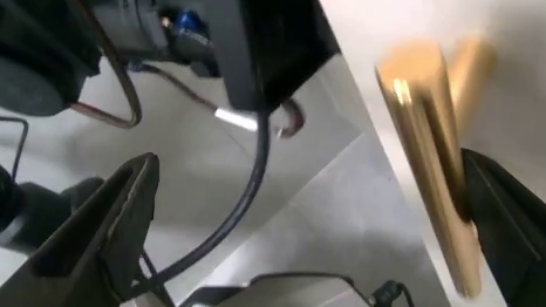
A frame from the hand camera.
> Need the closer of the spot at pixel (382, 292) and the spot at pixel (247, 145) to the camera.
the spot at pixel (382, 292)
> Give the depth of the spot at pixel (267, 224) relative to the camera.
92.3cm
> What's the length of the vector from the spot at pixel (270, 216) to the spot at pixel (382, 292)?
40.0cm
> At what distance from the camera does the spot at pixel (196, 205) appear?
79.2cm
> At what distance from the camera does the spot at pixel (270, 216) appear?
91.0cm
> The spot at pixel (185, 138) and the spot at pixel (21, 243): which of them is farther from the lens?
the spot at pixel (185, 138)
